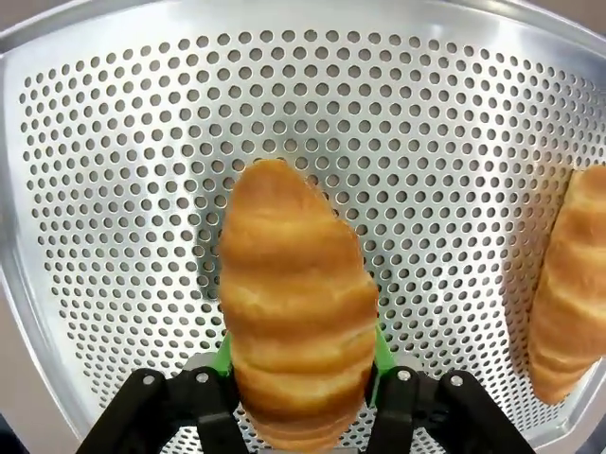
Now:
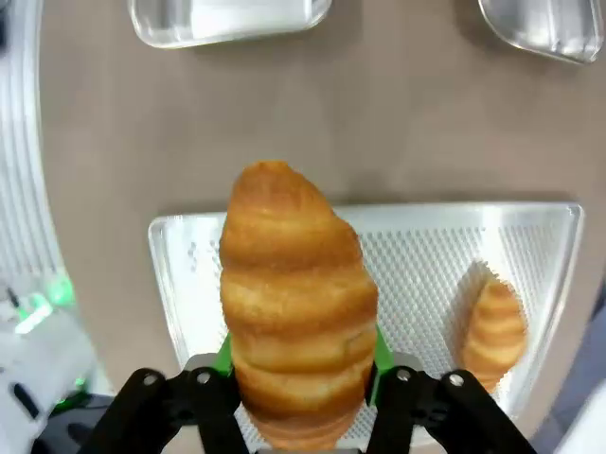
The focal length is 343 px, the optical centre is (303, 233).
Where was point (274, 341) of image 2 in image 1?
moved
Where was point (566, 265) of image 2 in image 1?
out of view
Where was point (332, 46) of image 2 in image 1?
out of view
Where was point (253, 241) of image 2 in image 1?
moved
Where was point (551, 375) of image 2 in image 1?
out of view
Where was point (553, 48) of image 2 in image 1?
out of view
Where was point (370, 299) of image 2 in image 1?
on the gripper
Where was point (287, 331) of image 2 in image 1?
moved
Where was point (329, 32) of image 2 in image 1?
out of view
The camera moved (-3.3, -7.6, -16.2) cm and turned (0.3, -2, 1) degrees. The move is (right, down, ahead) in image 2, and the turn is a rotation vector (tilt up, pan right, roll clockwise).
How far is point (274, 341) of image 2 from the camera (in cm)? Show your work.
Same point in image 1: it moved, so can't triangulate
Estimated depth ≈ 9.5 cm
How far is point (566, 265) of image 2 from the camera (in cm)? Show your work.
Same point in image 1: out of view, so can't triangulate
Estimated depth ≈ 28.7 cm
